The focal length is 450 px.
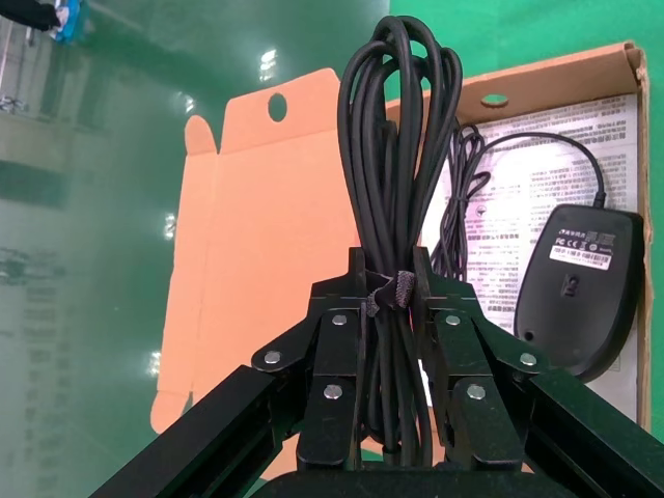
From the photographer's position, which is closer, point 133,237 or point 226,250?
point 226,250

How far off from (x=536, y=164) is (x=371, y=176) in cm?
17.0

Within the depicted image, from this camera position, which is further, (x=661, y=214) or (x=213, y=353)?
(x=213, y=353)

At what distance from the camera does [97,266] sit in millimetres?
699

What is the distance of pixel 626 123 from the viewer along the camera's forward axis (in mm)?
244

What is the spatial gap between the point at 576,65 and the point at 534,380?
20.5cm

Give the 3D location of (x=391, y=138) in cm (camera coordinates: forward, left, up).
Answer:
(15.5, -2.1, 3.8)

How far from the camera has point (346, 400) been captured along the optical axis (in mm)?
94

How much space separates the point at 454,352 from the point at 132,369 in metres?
0.582

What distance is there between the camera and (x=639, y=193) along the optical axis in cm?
23.3

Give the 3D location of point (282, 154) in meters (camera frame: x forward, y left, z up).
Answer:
(0.429, 0.045, 0.089)

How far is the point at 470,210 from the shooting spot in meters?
0.303

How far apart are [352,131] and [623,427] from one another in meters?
0.116

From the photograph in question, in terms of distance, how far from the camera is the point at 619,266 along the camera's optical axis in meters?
0.220

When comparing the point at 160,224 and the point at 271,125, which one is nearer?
the point at 271,125

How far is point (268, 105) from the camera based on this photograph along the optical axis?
457mm

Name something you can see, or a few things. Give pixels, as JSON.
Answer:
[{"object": "data cable", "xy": [397, 136]}]

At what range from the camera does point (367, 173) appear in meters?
0.154
